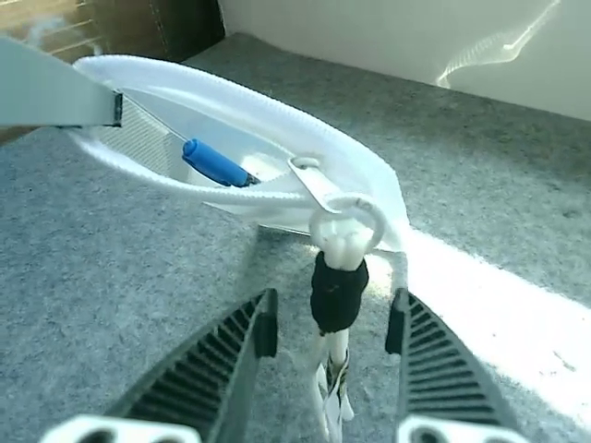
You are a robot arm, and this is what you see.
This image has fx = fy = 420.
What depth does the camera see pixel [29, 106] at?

about 11 centimeters

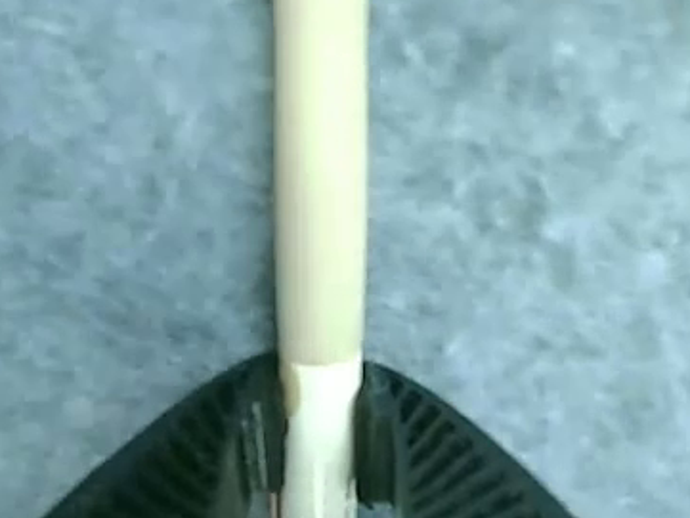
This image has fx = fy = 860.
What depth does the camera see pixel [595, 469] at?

about 12 centimeters

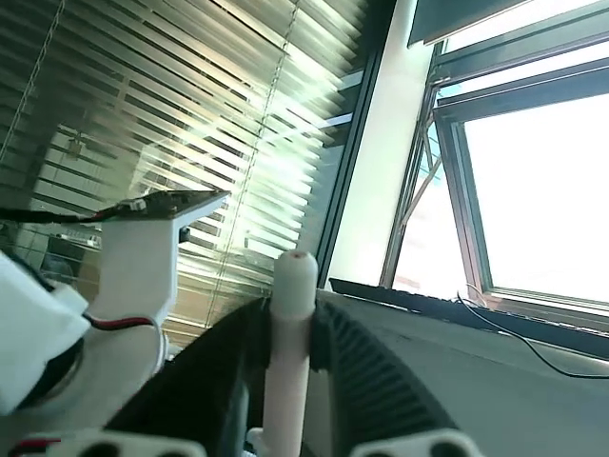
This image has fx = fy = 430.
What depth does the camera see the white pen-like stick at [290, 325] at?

about 12 centimeters

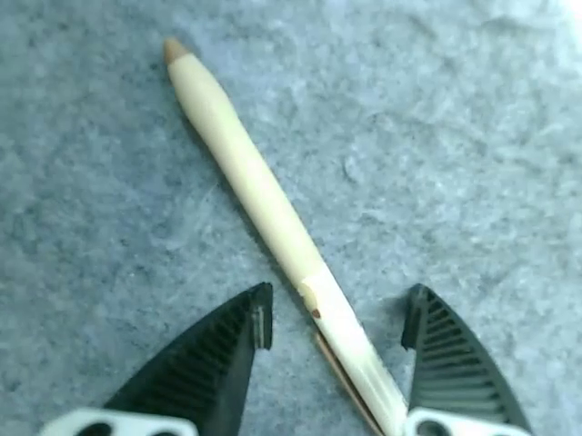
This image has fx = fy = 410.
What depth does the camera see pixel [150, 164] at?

about 11 centimeters

